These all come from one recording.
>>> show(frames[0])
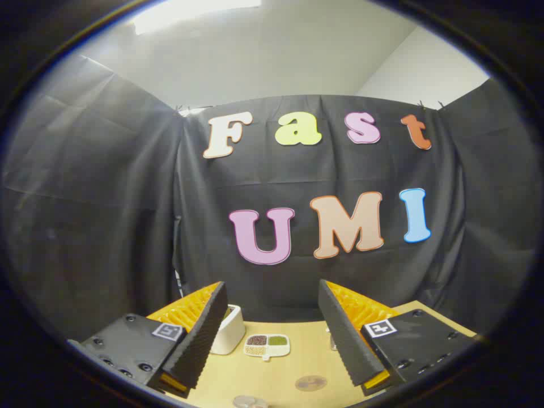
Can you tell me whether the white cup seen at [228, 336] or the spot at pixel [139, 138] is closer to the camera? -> the white cup seen at [228, 336]
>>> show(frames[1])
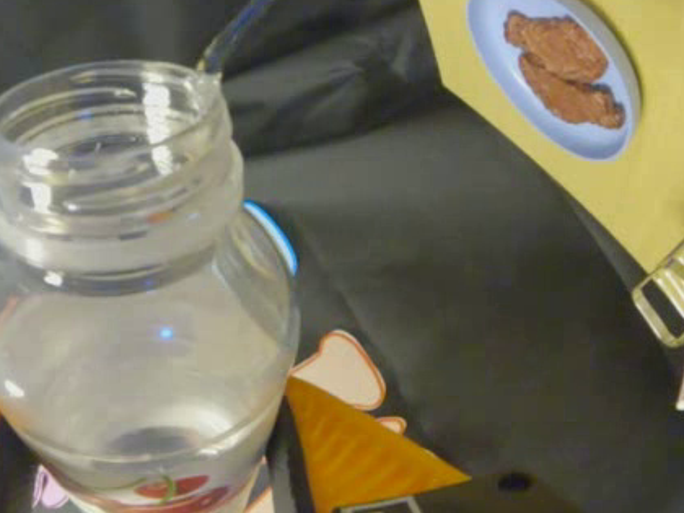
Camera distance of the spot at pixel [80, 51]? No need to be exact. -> roughly 0.95 m
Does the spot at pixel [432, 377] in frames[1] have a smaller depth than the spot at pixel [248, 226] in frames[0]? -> yes
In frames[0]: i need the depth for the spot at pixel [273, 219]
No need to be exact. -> roughly 0.79 m
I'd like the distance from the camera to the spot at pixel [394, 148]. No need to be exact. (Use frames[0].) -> roughly 0.78 m
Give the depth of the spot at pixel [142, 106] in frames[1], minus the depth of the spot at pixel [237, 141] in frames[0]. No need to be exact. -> -0.80 m
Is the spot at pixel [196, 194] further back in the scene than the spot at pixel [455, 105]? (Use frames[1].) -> no
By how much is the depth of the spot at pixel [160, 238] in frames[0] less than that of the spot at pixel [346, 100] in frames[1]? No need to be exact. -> 0.15 m
